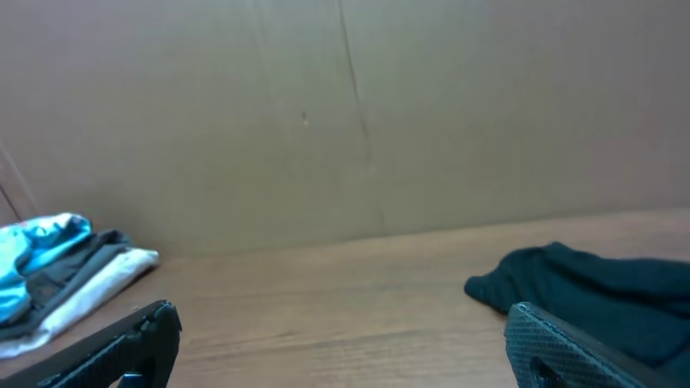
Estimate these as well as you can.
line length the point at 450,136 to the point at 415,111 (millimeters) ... 71
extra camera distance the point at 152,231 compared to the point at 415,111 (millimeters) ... 201
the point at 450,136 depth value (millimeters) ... 583
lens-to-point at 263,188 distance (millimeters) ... 683
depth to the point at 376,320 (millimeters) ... 442
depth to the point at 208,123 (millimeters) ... 657
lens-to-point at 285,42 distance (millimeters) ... 579
